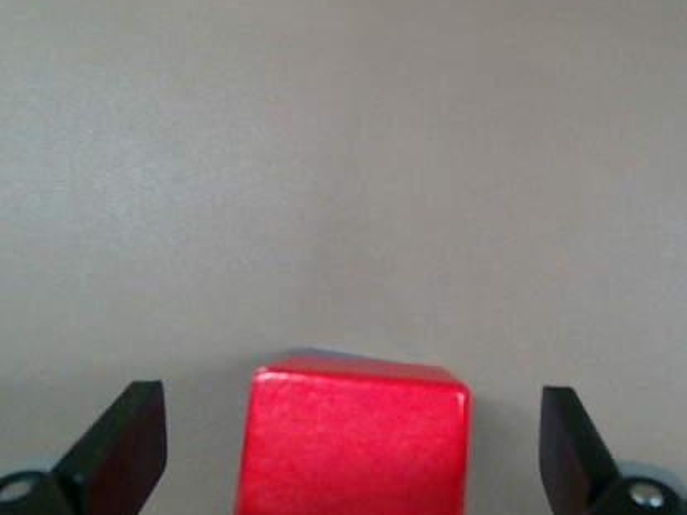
Figure out if the end effector must move up or down in its own image frame to point at the red block @ (355, 444). down
